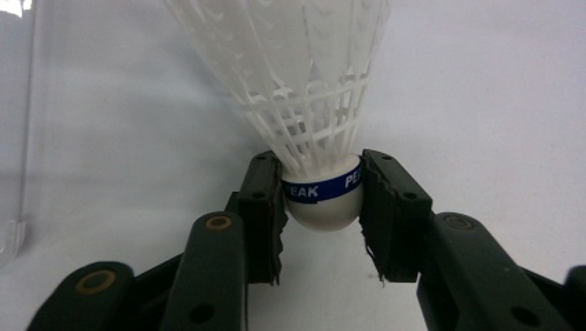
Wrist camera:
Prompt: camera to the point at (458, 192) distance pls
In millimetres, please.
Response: The distance between the lens and the point at (458, 192) is 128 mm.

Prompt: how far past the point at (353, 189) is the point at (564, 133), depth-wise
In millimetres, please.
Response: Seen from the camera, the point at (564, 133) lies further off than the point at (353, 189) by about 54 mm.

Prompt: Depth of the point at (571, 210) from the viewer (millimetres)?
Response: From the viewpoint of this photo, the point at (571, 210) is 143 mm away.

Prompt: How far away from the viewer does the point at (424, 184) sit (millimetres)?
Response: The image puts the point at (424, 184) at a depth of 124 mm.

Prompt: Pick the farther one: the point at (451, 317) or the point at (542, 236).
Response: Of the point at (451, 317) and the point at (542, 236), the one with the larger depth is the point at (542, 236).

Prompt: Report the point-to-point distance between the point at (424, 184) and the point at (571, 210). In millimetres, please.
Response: A straight line from the point at (424, 184) to the point at (571, 210) would be 82 mm long.

